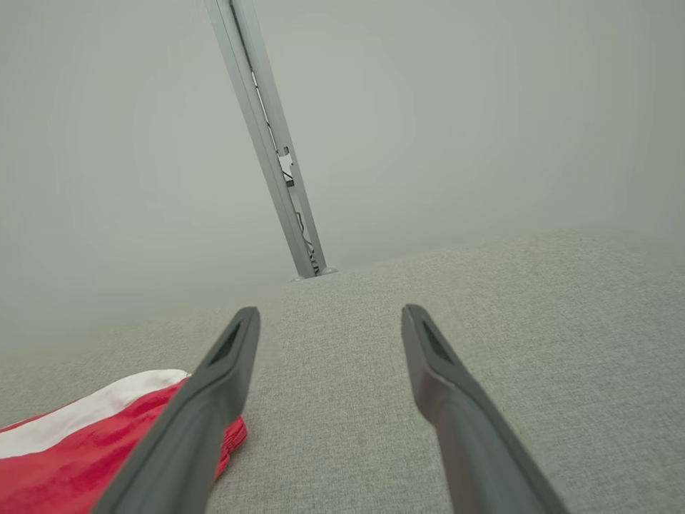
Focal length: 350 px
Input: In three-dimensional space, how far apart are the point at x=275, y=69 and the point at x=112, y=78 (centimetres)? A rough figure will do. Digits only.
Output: 28
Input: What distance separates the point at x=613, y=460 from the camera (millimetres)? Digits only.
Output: 178
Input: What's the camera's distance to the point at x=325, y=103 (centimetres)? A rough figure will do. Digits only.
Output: 64
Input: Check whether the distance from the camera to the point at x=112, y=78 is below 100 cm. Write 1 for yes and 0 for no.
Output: 1
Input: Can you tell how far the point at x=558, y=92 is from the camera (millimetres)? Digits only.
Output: 634
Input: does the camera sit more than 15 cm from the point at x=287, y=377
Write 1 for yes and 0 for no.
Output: 1
